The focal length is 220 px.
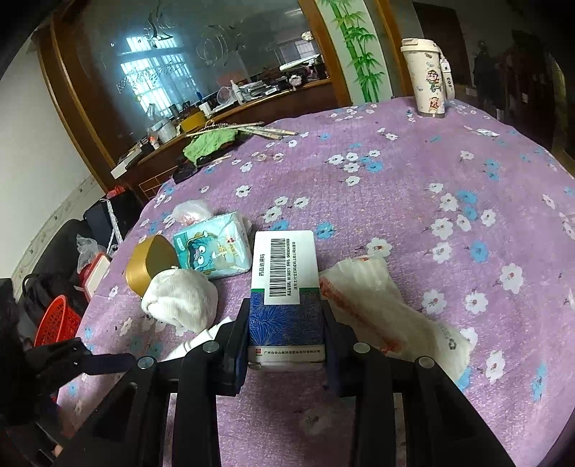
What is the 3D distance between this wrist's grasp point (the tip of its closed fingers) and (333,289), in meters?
0.032

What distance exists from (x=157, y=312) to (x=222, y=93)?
825 mm

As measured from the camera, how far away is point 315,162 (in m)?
0.318

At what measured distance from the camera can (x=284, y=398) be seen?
11.7 cm

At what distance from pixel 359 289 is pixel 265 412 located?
10.2 centimetres

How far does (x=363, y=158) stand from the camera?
28.7 cm

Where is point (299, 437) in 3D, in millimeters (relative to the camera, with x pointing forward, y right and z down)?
(96, 10, 113)

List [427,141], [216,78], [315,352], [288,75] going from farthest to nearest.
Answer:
1. [216,78]
2. [288,75]
3. [427,141]
4. [315,352]

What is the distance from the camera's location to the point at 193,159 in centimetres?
50.3

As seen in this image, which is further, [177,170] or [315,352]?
[177,170]

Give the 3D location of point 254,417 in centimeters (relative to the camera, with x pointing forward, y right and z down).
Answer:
(11.2, -1.9, 11.1)

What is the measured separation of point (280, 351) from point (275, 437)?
0.073 metres

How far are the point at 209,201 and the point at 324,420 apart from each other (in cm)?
33.5

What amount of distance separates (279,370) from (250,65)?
3.240ft

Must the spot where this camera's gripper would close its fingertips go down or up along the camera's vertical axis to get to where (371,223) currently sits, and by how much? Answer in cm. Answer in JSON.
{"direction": "up", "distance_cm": 6.0}

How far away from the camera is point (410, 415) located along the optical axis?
5.0cm

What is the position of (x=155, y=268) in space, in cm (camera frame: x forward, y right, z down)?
(18.0, -12.0, 1.9)

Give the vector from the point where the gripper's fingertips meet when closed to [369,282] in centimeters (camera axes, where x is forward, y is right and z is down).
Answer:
(0.4, 5.4, -1.5)

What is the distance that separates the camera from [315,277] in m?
0.110

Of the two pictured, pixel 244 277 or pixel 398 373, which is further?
pixel 244 277

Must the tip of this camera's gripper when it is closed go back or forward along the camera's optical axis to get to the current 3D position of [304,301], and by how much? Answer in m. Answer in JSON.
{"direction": "back", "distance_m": 0.027}

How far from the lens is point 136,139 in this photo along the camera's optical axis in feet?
3.261

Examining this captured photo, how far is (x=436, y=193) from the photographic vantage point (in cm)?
19.0

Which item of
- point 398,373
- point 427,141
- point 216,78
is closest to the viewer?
point 398,373

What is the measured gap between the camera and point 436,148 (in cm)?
24.4

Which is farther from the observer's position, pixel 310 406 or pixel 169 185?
pixel 169 185

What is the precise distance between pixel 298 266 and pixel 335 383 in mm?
62
